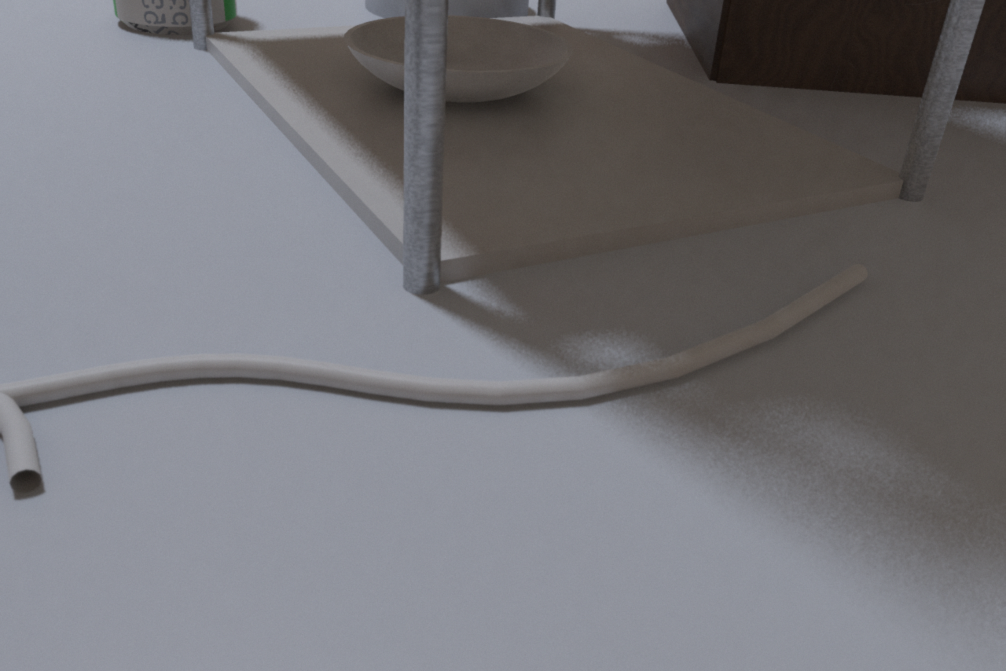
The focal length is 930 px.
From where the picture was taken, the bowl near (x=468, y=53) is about 19 inches away.
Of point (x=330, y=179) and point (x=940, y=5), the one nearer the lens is point (x=330, y=179).
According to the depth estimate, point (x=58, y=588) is 7 inches from the camera.
